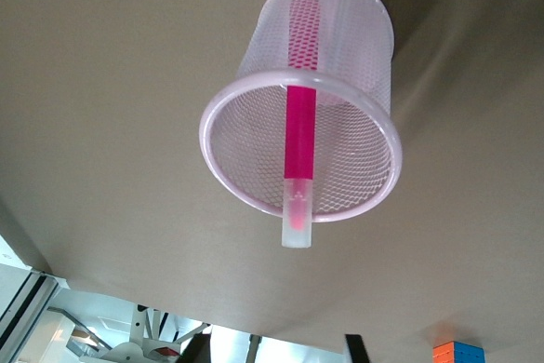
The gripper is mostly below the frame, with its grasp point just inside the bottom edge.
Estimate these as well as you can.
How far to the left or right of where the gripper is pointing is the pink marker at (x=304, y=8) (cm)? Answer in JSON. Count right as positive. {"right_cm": 1.2}
